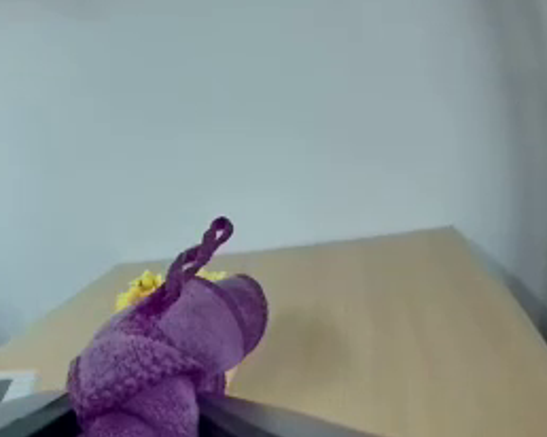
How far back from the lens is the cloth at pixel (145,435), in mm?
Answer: roughly 70 mm
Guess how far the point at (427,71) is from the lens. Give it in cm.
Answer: roughly 69.5 cm
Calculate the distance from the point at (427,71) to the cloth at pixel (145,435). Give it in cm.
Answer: roughly 81.7 cm
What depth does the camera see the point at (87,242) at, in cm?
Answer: roughly 100.0 cm
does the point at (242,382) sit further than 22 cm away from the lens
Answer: yes
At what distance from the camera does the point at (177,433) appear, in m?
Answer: roughly 0.075 m
